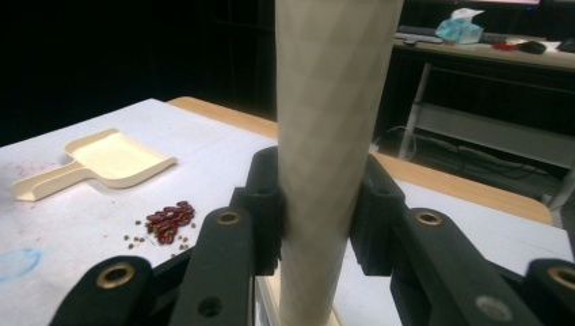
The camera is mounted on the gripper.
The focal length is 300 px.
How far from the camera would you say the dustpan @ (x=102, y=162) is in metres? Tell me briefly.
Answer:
It's about 0.469 meters away.
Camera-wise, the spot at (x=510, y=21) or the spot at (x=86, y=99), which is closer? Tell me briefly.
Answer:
The spot at (x=86, y=99) sits closer.
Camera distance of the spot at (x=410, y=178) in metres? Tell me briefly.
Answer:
Depth: 0.489 meters.
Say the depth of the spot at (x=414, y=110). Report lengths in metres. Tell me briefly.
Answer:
It's 1.579 meters away.
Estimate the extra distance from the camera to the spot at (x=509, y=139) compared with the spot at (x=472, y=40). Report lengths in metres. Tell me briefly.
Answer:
by 0.312 meters
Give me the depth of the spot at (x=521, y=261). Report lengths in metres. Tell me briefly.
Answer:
Maybe 0.327 meters.
